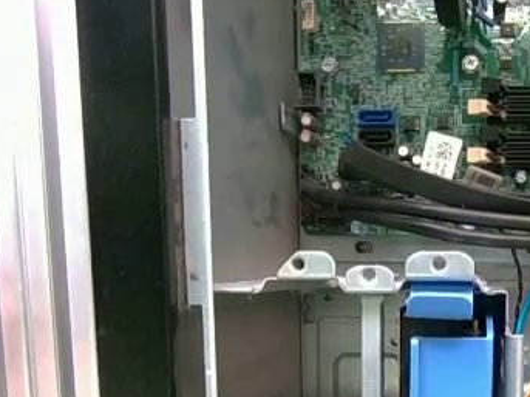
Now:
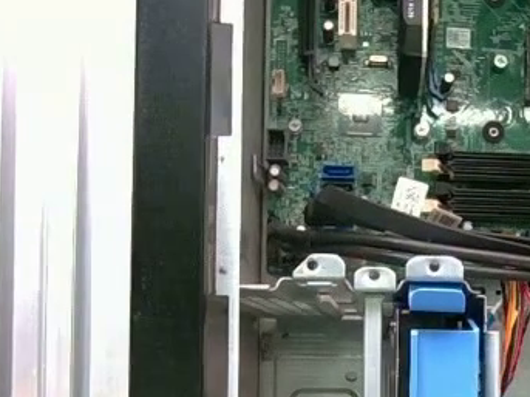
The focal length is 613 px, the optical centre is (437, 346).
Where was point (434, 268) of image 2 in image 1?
[439, 265]
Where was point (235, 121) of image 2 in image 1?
[200, 96]
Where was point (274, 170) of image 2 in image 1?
[305, 119]
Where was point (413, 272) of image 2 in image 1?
[414, 271]
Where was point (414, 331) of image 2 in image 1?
[415, 339]
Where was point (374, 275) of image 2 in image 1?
[369, 275]
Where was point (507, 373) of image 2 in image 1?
out of view
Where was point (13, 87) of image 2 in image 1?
[46, 37]
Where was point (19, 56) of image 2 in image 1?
[49, 2]
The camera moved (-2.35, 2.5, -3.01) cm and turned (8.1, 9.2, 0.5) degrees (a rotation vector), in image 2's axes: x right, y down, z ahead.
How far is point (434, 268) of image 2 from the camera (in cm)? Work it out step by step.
Same point in image 1: (439, 265)
Lens distortion: small
Corrected for the turn = (439, 265) rotated by (-8.1, -9.2, -0.5) degrees = (340, 352)
Disparity in x = 340 - 434 = -94 px
Pixels from centre = 340 - 437 = -97 px
Depth = (focal length * move right - pixels from centre * move ahead) / disparity = (613 * (-2.35) - (-97) * (-3.01)) / (-94) = (-1440.55 - 291.97) / (-94) = -1732.52 / (-94) = 18.4 cm
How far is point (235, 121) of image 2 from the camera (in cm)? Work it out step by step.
Same point in image 1: (200, 96)
Lens distortion: small
Corrected for the turn = (200, 96) rotated by (-8.1, -9.2, -0.5) degrees = (91, 180)
Disparity in x = 91 - 235 = -144 px
Pixels from centre = 91 - 437 = -346 px
Depth = (focal length * move right - pixels from centre * move ahead) / disparity = (613 * (-2.35) - (-346) * (-3.01)) / (-144) = (-1440.55 - 1041.46) / (-144) = -2482.01 / (-144) = 17.2 cm
